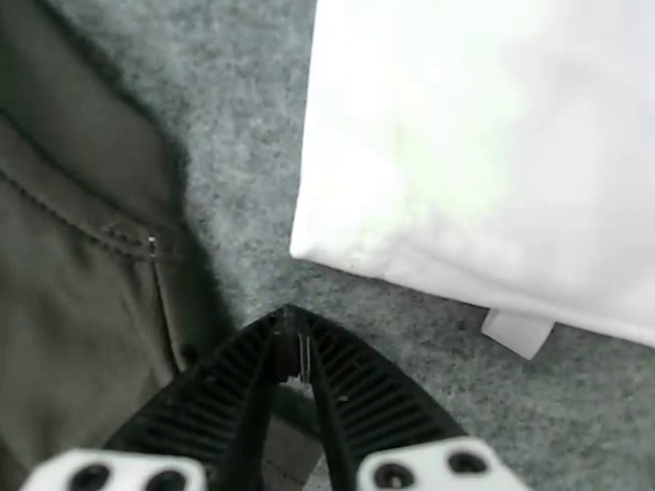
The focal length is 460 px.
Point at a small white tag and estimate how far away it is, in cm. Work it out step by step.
Position in the image: (517, 332)
Endpoints: (489, 310), (544, 342)
Size in the image = √((544 - 489)² + (342 - 310)²) = 64 px
Real size ≈ 1.6 cm
Depth = focal length × real size / size in the image = 460 × 1.6 / 64 = 11.5 cm
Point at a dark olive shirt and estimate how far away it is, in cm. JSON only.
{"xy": [72, 286], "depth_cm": 10.1}
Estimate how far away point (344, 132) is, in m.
0.101
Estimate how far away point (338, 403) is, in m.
0.091
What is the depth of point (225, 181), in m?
0.105
